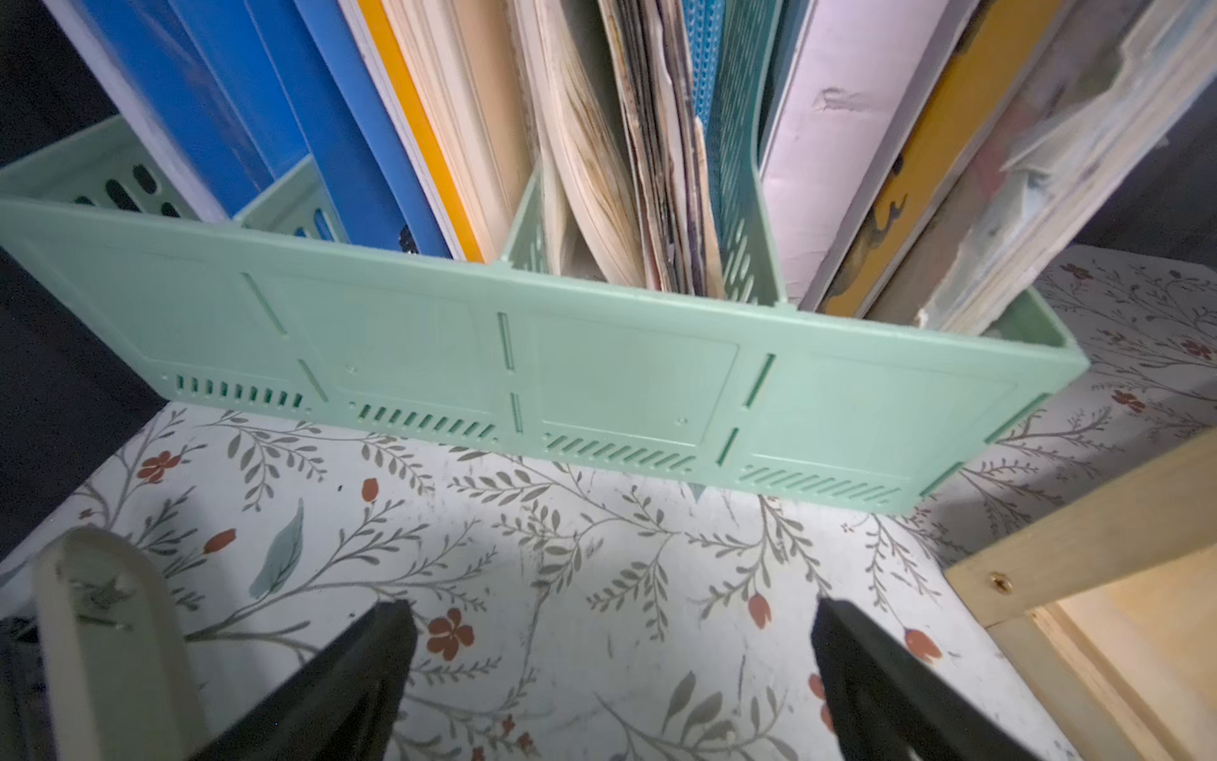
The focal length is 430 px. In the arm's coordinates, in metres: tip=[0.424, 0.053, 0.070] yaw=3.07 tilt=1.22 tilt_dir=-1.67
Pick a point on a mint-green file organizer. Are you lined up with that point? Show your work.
Mint-green file organizer: pixel (750, 394)
Going straight down, the gripper lands at: (595, 679)
Offset right in the image ≈ 0.046 m
Offset up in the image ≈ 0.063 m
Image right, in the arm's axes = (cos(yaw), sin(yaw)) = (cos(3.07), sin(3.07)) = (-0.997, 0.072)
Image up, in the arm's axes = (-sin(yaw), cos(yaw)) = (-0.072, -0.997)
Move = offset right × image right + offset up × image up = 0.046 × (-0.997, 0.072) + 0.063 × (-0.072, -0.997) = (-0.050, -0.059) m
Goal = tip + move = (0.424, 0.053) + (-0.050, -0.059) = (0.374, -0.006) m
Distance to move = √((-0.050)² + (-0.059)²) = 0.077 m
Lined up (within 0.02 m)? 0.077 ≥ 0.02, so no
